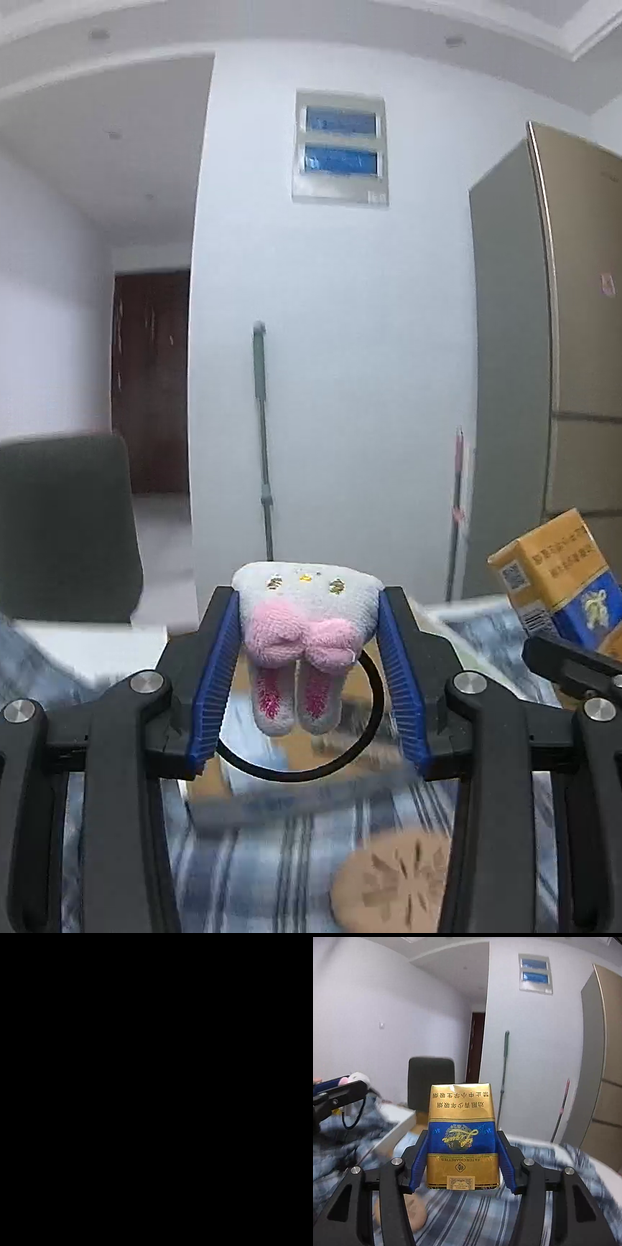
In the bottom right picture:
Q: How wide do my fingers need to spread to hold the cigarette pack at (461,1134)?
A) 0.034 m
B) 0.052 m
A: B)
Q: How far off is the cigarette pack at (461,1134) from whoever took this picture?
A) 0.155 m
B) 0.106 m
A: B)
